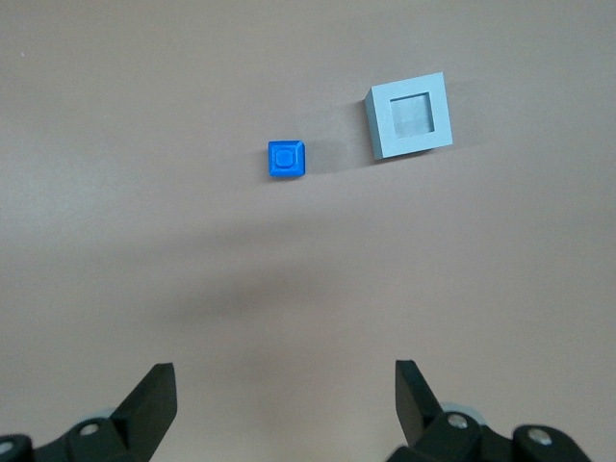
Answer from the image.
Out of the surface at x=564, y=359 and the surface at x=123, y=432, closest to the camera is the surface at x=123, y=432.
Between the surface at x=79, y=90 and the surface at x=260, y=154, the distance is 0.29 m.
The camera's distance to the surface at x=536, y=66 comes out to 0.53 m.
